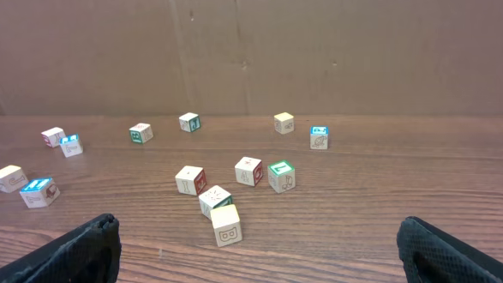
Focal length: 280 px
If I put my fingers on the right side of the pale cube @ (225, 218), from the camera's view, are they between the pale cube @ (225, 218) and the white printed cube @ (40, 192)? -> no
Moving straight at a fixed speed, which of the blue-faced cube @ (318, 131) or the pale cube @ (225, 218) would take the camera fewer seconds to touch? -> the pale cube
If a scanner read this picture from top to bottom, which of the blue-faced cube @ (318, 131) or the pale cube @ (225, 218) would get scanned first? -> the blue-faced cube
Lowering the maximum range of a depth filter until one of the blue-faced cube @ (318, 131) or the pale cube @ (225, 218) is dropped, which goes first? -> the blue-faced cube
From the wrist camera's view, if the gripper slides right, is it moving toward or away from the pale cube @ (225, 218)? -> away from
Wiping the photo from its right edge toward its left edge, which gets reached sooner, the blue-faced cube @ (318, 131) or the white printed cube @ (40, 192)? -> the blue-faced cube
